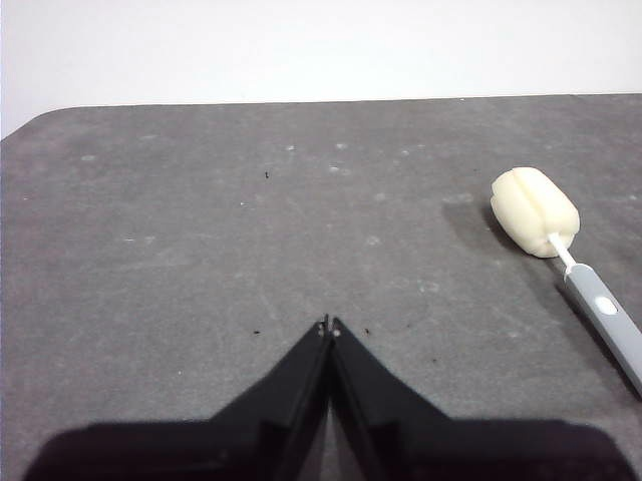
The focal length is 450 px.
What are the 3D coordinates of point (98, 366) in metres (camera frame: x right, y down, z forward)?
(-0.138, 0.075, 0.274)

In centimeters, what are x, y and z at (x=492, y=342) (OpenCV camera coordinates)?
(10.4, 6.5, 29.2)

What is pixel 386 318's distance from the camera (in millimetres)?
310

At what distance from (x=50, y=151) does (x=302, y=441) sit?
0.60m

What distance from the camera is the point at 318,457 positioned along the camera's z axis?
0.373 ft

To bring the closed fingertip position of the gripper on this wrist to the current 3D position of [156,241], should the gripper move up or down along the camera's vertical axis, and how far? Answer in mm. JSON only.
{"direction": "up", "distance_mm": 27}

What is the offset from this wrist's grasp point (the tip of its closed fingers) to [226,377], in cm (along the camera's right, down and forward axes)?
(-6.0, 5.3, 13.4)

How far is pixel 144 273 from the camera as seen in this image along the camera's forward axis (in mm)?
352

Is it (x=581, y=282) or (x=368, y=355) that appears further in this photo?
(x=581, y=282)

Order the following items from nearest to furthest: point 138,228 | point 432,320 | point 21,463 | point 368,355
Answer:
point 368,355 → point 21,463 → point 432,320 → point 138,228

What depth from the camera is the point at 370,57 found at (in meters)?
0.71

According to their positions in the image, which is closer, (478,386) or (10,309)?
(478,386)

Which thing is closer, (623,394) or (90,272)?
(623,394)

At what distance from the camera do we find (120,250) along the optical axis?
1.243ft

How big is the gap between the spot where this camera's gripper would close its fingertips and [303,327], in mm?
174

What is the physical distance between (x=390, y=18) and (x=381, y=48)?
0.142 feet

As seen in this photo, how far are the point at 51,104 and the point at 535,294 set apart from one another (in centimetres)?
73.3

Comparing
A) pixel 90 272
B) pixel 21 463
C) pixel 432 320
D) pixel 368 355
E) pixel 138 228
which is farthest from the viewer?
pixel 138 228

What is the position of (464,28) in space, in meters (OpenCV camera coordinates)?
(0.208, -0.325, 0.699)

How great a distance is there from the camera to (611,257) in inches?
14.79

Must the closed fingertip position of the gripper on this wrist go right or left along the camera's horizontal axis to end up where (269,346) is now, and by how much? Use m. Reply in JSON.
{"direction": "left", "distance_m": 0.037}

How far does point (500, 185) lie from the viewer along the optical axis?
390 millimetres

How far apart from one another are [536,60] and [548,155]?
26.8cm

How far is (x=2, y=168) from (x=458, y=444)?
0.61m

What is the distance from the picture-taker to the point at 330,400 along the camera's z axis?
0.12m

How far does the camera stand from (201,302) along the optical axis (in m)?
0.32

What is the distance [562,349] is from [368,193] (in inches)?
9.48
